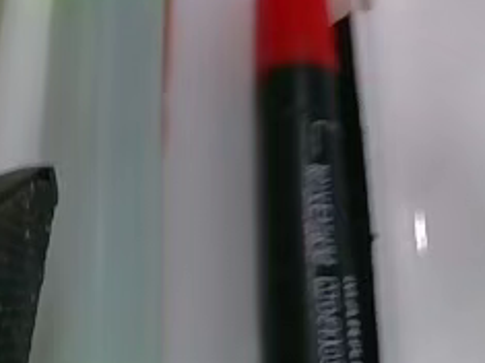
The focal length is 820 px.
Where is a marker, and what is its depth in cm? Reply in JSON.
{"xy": [310, 355], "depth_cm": 14.0}
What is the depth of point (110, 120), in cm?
12.9
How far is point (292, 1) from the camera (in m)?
0.176
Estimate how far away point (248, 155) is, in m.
0.176
